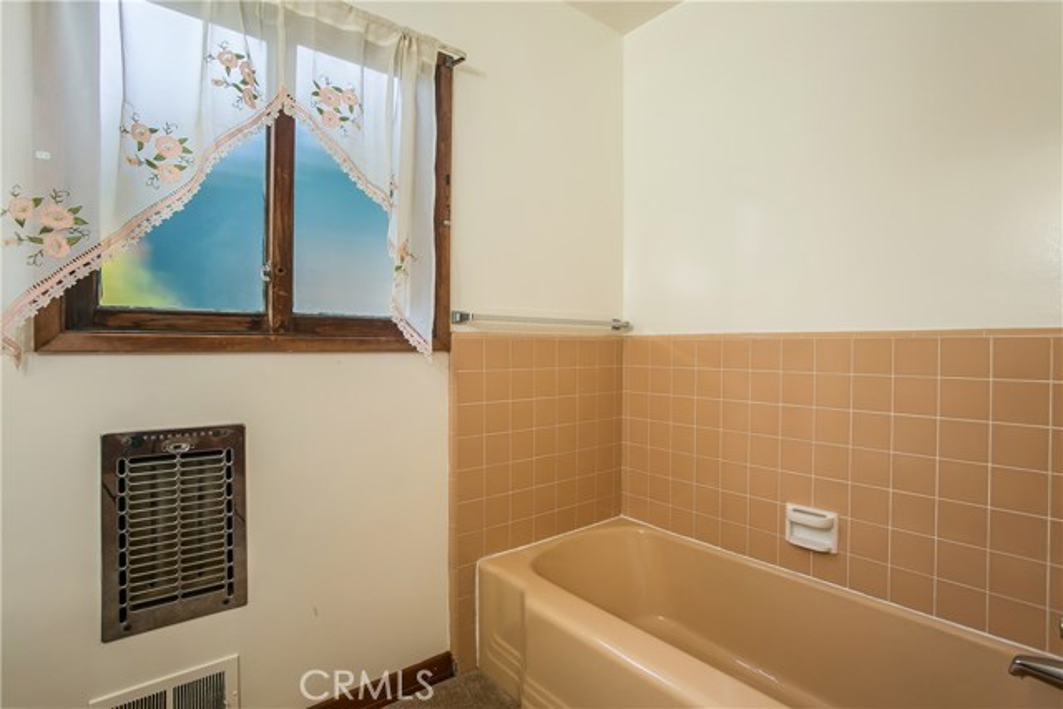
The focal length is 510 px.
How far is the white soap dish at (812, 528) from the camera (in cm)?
163.6
